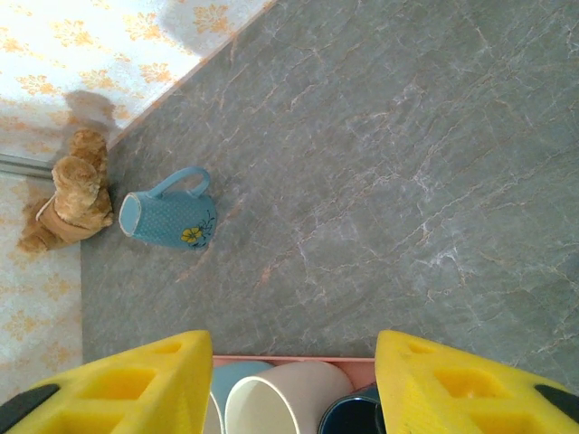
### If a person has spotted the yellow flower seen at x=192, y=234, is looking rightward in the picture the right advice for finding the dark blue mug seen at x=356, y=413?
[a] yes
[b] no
a

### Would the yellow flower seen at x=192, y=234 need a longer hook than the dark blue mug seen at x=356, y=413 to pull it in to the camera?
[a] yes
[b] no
a

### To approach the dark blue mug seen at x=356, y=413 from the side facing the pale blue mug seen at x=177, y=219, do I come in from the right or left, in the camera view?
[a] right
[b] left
b

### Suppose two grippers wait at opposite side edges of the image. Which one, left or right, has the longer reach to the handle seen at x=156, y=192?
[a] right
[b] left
a

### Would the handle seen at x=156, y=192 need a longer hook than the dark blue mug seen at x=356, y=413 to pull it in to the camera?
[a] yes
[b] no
a

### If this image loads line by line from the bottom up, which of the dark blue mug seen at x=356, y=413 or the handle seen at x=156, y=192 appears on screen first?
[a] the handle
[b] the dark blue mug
b

